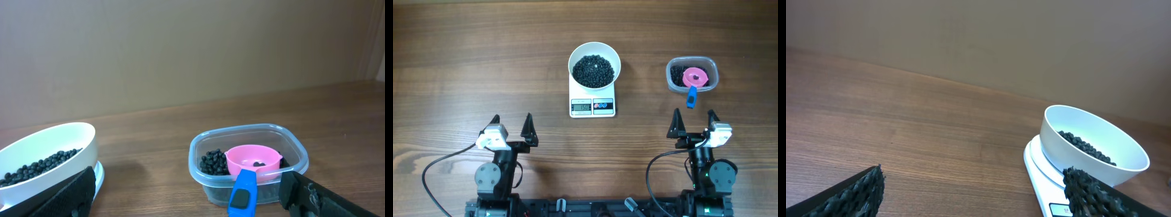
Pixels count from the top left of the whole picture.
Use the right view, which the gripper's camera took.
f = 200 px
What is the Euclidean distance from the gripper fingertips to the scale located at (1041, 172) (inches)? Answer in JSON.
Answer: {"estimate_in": 10.2}
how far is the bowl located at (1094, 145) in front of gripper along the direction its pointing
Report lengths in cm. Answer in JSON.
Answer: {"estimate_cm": 24.7}
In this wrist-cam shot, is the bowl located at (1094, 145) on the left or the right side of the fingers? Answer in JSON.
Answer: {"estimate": "right"}
